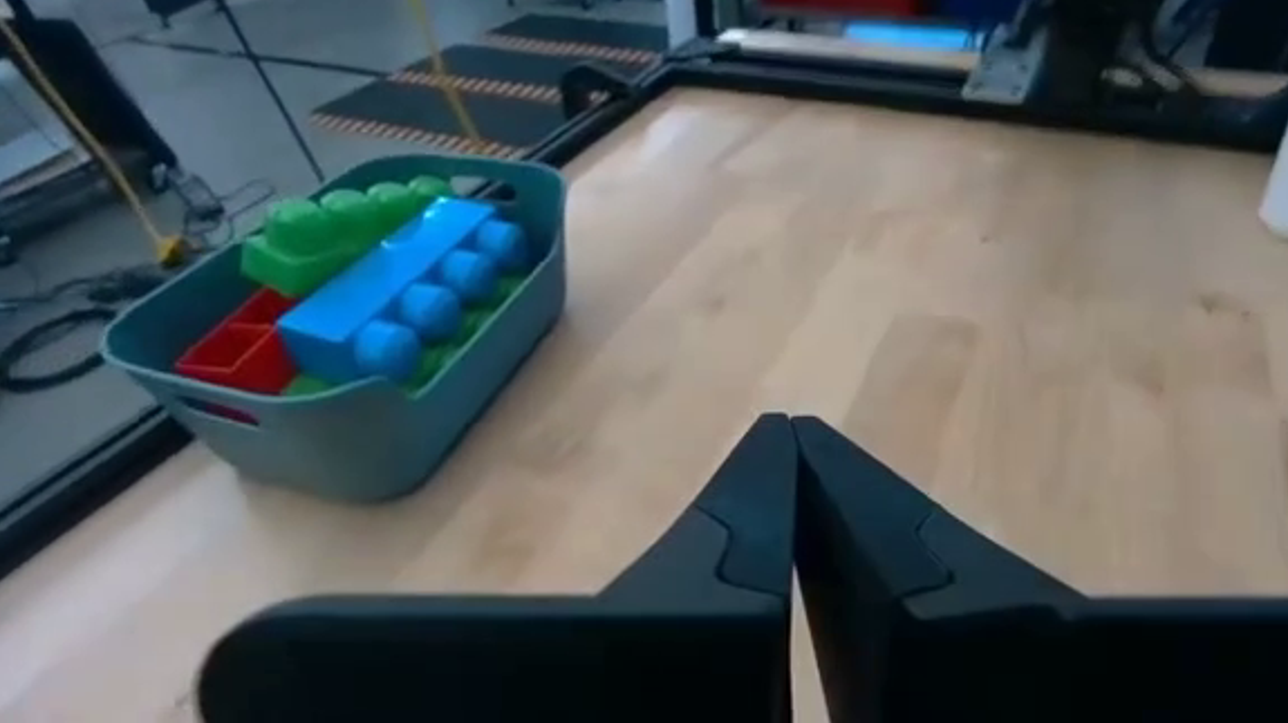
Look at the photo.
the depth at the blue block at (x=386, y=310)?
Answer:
Approximately 34 centimetres.
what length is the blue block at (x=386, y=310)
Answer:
13 centimetres end to end.
